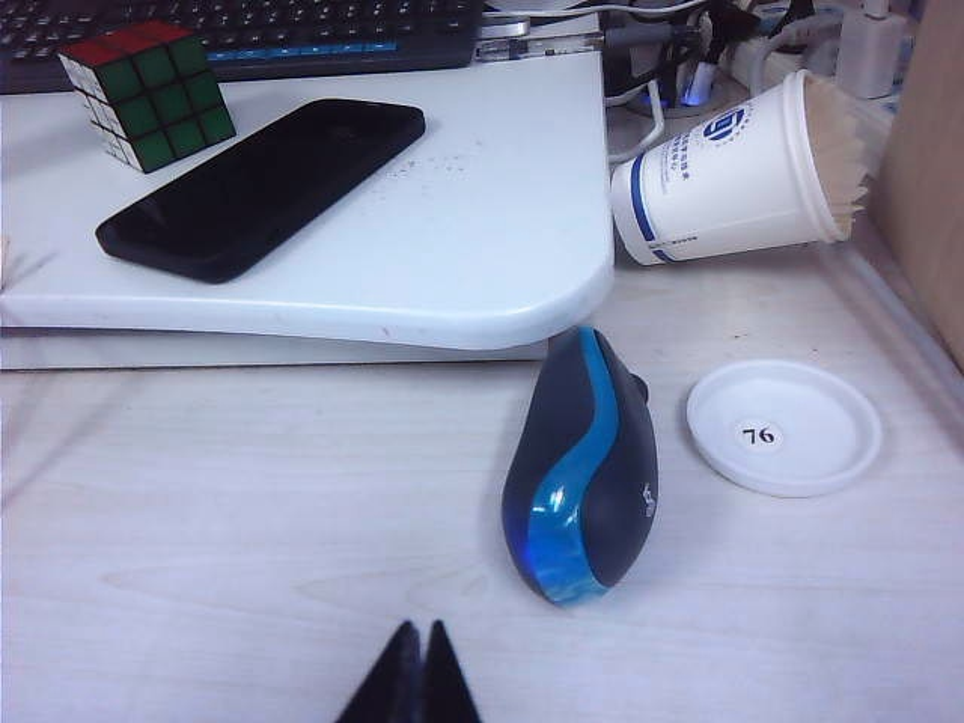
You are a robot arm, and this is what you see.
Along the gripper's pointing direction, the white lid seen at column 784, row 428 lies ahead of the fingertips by 15 cm.
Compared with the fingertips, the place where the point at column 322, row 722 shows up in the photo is lower.
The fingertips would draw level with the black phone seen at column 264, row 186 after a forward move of 26 cm.
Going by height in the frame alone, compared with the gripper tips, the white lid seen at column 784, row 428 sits higher.
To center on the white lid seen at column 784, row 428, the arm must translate right.
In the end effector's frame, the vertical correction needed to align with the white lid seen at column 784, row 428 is 8 cm down.
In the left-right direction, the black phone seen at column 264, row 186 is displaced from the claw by 10 cm to the left.
